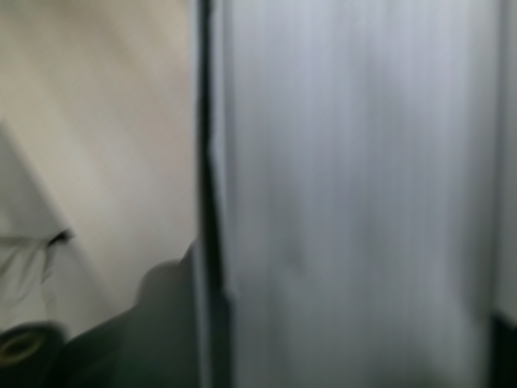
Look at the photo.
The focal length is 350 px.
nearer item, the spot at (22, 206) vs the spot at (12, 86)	the spot at (12, 86)
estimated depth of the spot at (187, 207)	0.256 meters
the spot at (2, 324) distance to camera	0.352 meters
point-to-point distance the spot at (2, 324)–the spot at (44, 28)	0.272 meters
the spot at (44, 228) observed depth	0.398 meters
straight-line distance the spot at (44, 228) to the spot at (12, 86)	0.182 meters
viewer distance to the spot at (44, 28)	0.263 meters
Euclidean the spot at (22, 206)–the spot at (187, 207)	0.223 meters
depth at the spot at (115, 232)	0.263 meters
